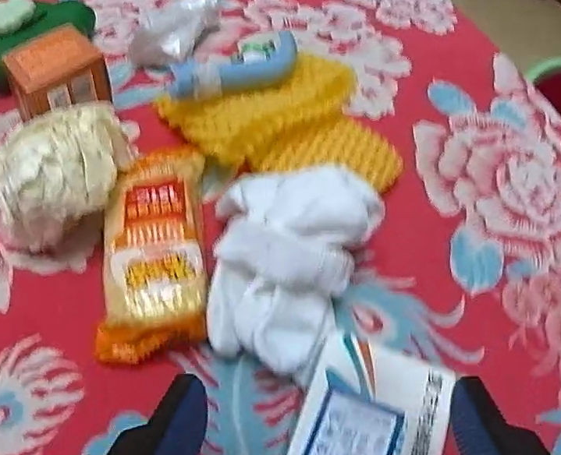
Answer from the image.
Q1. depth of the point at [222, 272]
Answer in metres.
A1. 0.170 metres.

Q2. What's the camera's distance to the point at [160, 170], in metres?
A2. 0.205 metres.

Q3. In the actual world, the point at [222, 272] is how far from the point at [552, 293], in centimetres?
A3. 15.7 centimetres.

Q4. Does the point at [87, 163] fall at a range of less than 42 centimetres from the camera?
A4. Yes.

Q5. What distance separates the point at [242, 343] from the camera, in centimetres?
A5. 16.2 centimetres.

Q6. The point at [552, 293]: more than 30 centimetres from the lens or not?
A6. No.

